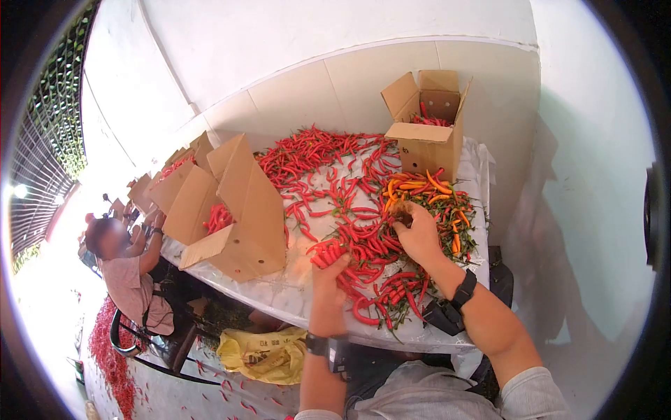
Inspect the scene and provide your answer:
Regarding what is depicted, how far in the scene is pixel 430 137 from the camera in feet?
1.22

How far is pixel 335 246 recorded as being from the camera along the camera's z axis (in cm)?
37.1

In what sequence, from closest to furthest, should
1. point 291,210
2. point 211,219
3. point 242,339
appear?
point 211,219, point 291,210, point 242,339

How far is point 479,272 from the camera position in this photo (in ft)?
1.13

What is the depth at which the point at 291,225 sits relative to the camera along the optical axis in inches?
23.74

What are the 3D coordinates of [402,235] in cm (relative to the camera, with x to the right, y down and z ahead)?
(11.4, 3.1, 34.5)

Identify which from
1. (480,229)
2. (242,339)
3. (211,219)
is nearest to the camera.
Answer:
(480,229)

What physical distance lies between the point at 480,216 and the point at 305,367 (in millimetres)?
496

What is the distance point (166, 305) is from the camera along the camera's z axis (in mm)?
779

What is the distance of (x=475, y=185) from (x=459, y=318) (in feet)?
1.25

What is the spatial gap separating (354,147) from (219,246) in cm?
61.0

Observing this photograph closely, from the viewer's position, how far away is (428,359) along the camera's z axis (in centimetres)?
39.1

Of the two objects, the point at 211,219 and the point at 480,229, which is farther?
the point at 211,219

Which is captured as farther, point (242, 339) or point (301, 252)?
point (242, 339)

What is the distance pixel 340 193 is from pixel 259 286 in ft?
1.13

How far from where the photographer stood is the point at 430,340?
30.0cm

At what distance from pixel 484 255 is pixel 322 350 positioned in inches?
14.43

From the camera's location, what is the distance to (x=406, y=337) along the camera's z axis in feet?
1.05

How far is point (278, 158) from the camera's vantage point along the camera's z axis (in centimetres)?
87.0

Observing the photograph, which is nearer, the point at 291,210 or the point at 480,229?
the point at 480,229

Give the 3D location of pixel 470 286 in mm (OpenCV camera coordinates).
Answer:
(205, 105, 266)

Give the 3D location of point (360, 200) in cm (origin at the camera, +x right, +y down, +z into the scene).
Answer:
(7.1, -4.5, 58.6)

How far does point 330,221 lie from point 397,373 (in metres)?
0.42
